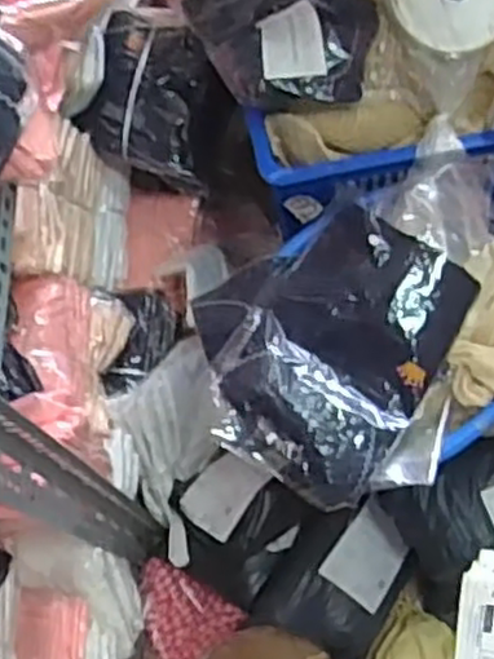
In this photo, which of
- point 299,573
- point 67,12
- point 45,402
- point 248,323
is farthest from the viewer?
point 299,573

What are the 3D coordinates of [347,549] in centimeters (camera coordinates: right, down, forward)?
(14.0, 30.9, 118.5)

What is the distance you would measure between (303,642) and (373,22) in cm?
83.4

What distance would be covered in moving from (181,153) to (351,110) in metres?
0.34

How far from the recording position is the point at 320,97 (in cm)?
105.3

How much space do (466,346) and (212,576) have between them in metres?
0.51

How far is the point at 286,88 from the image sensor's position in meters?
1.05

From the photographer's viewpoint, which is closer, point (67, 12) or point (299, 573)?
point (67, 12)

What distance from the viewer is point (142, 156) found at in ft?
4.46

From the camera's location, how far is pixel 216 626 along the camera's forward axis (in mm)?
1229

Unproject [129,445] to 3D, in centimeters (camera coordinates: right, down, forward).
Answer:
(-15.4, 15.5, 116.7)

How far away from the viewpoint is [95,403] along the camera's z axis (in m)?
1.21

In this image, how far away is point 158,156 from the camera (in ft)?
4.42

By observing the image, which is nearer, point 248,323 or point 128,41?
point 248,323

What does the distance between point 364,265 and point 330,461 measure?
0.23m

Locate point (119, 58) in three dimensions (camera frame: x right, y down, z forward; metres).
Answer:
(-0.184, -0.398, 1.377)

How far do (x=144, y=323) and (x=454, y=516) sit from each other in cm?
54.5

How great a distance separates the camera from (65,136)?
1.30 meters

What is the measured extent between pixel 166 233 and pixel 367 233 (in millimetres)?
506

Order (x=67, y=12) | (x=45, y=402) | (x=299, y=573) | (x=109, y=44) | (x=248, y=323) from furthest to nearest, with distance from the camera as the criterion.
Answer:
(x=109, y=44)
(x=299, y=573)
(x=248, y=323)
(x=45, y=402)
(x=67, y=12)

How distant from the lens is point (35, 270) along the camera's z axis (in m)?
1.19

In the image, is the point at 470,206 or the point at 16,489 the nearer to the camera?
the point at 16,489

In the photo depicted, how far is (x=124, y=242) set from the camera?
4.680 ft
